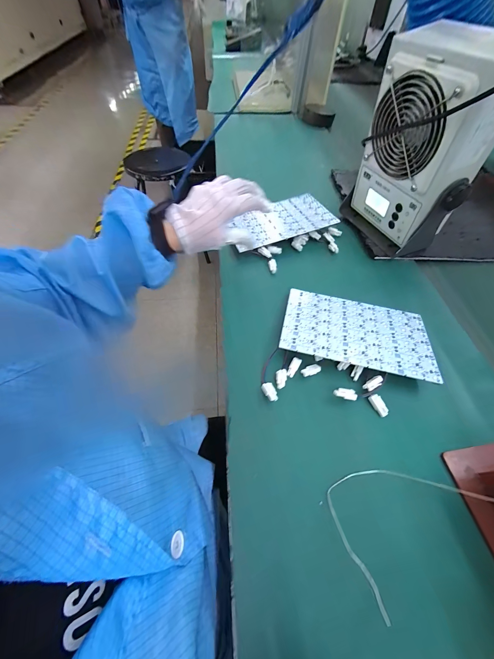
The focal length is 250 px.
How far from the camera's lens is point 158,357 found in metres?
1.10

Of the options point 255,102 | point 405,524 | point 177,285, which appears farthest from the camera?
point 177,285

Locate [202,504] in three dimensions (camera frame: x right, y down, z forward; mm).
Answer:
(-51, 200, 285)

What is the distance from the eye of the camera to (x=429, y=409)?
0.31 meters

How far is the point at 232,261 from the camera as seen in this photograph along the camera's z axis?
0.44 meters

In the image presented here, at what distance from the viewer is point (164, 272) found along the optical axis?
32.6 centimetres

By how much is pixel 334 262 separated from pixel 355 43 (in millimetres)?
1965

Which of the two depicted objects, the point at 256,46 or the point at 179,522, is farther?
the point at 256,46

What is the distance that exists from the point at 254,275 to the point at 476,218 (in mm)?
540

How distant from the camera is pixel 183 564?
22.5cm

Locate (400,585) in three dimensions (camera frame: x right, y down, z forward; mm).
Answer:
(132, 220, 214)

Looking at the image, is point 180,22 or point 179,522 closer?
point 179,522

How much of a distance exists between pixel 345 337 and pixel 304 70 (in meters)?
0.96

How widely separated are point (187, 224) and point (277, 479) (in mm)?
326

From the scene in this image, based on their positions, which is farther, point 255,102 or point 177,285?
point 177,285

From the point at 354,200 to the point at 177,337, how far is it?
95.9cm

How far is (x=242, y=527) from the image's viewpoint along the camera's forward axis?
0.27 metres

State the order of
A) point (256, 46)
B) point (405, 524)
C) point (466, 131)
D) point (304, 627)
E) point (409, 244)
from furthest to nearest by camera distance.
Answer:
point (256, 46) > point (409, 244) > point (466, 131) > point (405, 524) > point (304, 627)

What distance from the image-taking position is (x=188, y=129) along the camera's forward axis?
1.87 meters

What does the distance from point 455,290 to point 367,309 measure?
0.21 metres

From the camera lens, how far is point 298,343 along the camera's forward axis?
31.7 centimetres

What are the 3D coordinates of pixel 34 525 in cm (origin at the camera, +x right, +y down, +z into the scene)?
(-10.8, 10.0, 12.7)

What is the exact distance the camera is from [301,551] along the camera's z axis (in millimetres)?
241
